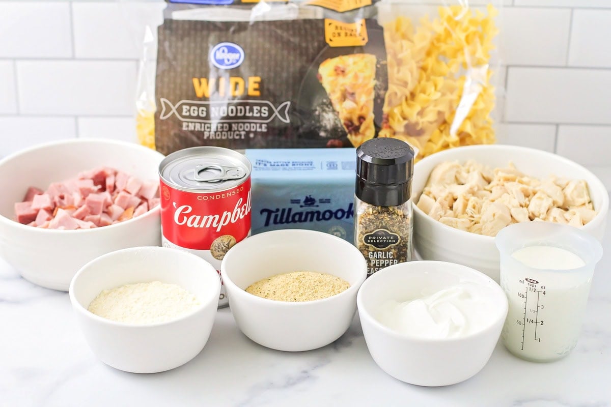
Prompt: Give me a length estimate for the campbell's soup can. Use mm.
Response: Approximately 117 millimetres.

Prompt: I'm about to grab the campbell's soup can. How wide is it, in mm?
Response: Approximately 64 millimetres.

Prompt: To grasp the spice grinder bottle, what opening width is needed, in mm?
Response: Approximately 41 millimetres.

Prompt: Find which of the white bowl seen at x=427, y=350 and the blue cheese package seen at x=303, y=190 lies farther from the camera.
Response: The blue cheese package.

